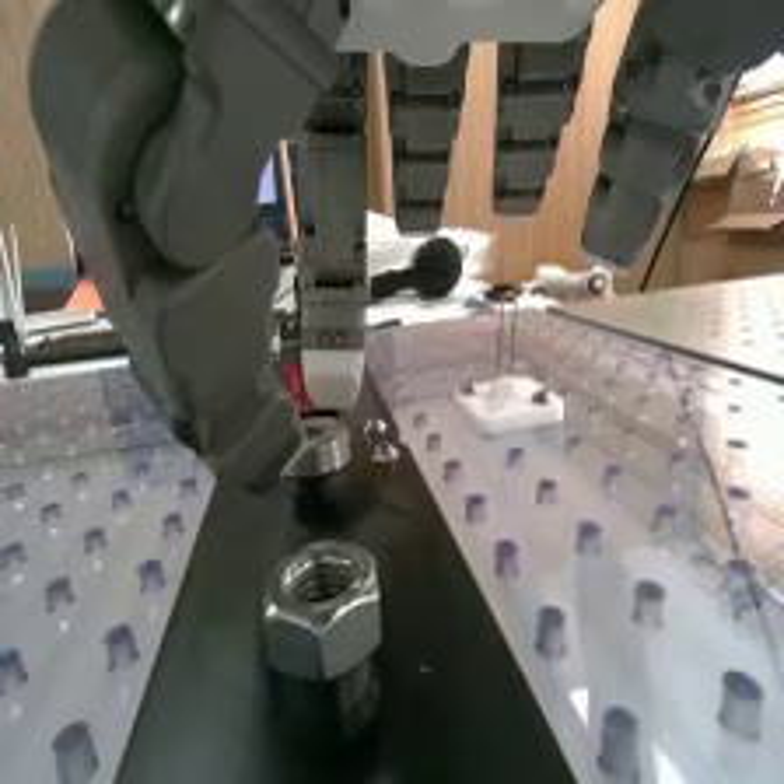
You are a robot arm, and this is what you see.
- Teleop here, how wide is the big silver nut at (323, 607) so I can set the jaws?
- Best guess: 18 millimeters.
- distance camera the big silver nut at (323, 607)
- The depth is 75 millimeters.
